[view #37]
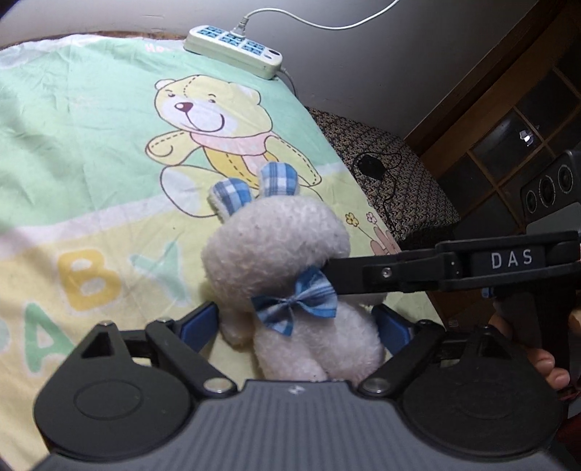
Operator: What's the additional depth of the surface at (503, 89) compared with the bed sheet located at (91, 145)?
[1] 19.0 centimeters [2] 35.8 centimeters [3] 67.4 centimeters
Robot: [3]
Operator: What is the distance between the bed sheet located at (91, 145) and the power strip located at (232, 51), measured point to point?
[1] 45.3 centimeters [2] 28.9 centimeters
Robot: [2]
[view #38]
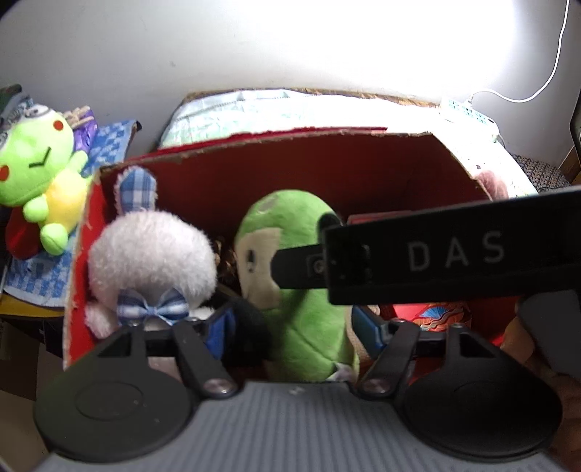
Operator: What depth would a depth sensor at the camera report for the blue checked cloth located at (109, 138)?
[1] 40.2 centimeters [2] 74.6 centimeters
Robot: [1]
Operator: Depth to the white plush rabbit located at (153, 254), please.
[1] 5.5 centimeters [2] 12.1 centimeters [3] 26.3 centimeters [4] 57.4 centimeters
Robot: [2]
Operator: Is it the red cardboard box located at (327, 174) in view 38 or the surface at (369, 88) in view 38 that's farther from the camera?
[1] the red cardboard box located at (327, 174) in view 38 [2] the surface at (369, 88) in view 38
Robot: [2]
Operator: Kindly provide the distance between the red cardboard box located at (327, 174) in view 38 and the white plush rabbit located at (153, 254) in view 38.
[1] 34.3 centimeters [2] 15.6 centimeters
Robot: [2]
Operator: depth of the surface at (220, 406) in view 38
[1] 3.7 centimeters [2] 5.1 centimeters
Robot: [2]
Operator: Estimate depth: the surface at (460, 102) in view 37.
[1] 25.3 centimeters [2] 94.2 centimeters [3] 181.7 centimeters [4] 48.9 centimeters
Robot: [2]
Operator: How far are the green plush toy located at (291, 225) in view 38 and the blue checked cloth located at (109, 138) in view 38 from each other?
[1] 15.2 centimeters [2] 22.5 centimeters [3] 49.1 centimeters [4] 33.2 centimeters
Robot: [3]
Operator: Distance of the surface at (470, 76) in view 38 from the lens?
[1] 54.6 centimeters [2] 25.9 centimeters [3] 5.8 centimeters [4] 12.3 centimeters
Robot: [1]
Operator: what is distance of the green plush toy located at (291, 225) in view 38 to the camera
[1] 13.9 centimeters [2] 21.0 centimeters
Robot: [1]
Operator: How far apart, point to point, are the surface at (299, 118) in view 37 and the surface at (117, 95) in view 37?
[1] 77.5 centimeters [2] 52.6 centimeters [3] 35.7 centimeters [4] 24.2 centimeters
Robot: [4]
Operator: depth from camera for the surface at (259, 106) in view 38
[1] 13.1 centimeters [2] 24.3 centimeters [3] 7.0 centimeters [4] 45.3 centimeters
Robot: [4]
